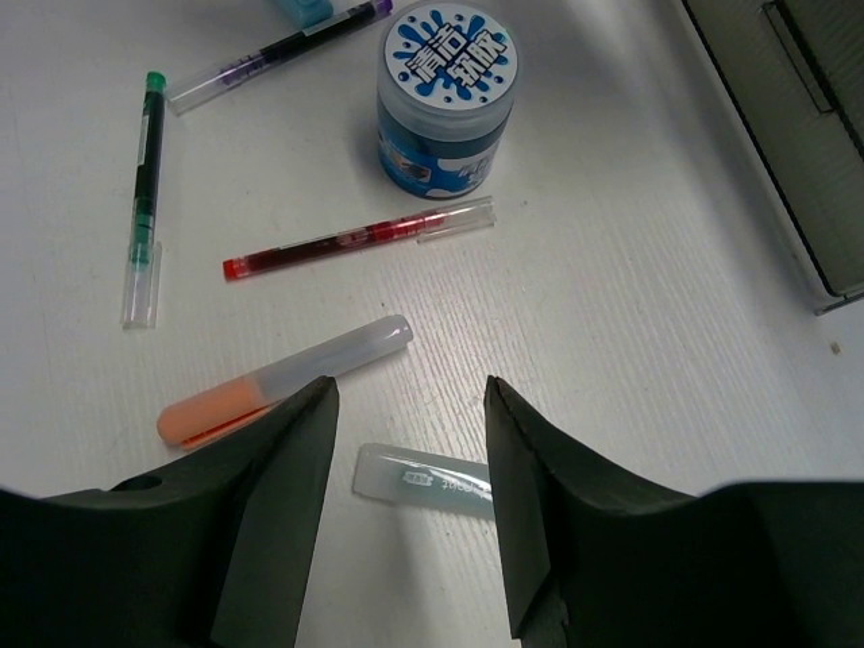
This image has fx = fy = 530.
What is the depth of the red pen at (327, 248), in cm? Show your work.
True size ≈ 14.1 cm
Endpoints: (224, 273), (493, 210)
Size in pixels = sqrt((493 - 224)^2 + (273 - 210)^2) = 276 px
Distance = focal length * true size / size in pixels = 530 * 14.1 / 276 = 27.1 cm
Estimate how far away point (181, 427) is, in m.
0.226
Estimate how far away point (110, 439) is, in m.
0.237
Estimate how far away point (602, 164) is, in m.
0.303
